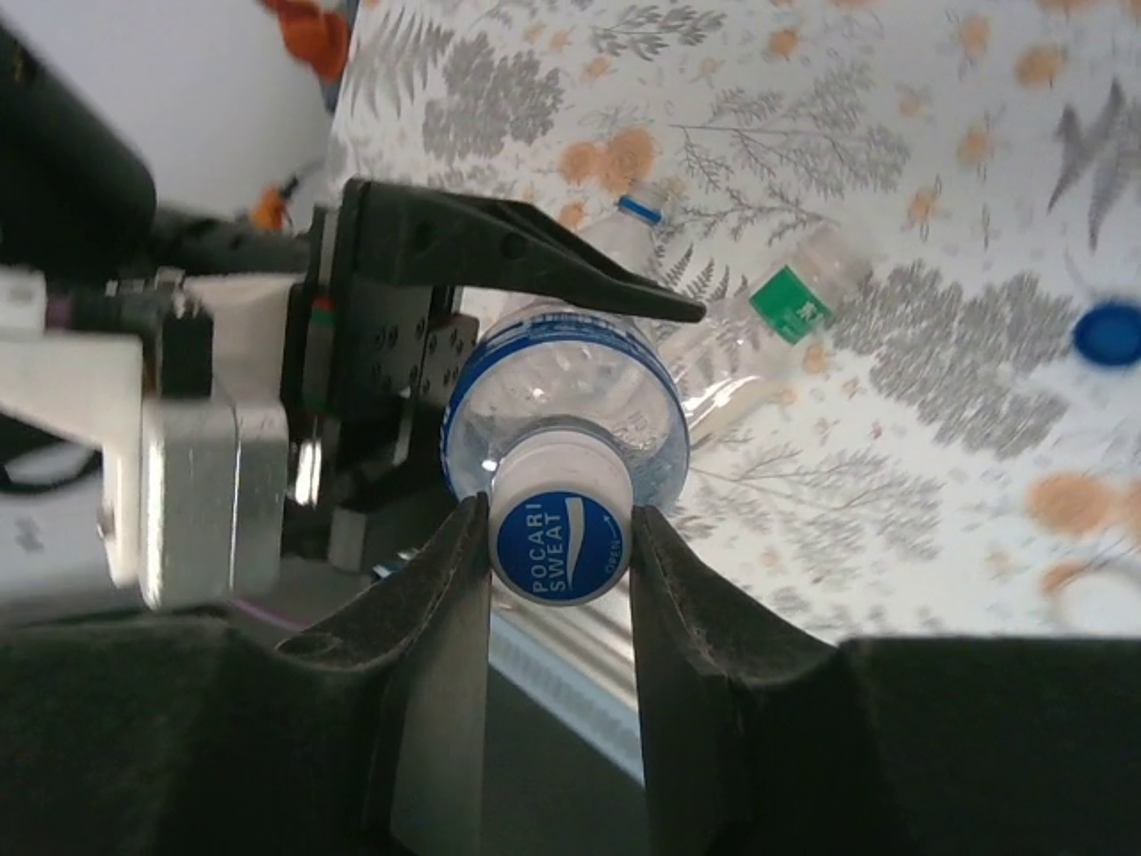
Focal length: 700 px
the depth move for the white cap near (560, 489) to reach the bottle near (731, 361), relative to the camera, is farther
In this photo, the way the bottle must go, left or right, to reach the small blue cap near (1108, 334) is right.
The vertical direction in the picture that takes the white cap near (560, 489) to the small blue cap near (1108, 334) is up.
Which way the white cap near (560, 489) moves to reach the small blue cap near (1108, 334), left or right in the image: right.
